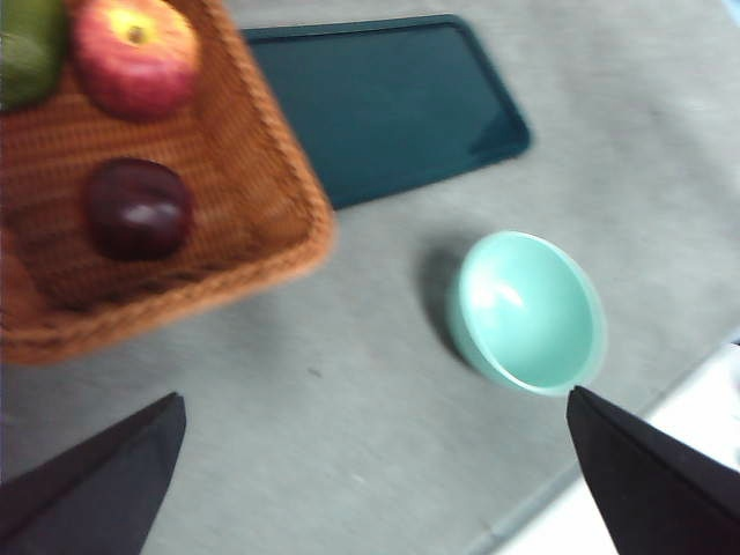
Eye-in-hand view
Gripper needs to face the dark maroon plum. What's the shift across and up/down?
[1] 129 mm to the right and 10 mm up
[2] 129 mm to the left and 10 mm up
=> 2
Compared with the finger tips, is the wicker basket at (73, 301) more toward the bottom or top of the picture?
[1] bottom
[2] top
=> 2
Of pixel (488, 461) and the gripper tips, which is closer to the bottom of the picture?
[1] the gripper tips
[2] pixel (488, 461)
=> 2
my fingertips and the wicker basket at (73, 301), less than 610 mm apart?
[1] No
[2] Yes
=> 2
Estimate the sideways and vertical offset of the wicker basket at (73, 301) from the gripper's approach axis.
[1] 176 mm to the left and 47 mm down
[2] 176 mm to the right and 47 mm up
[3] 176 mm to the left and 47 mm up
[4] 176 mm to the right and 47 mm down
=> 1
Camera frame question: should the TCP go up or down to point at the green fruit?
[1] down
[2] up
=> 2
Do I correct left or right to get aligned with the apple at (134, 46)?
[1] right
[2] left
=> 2
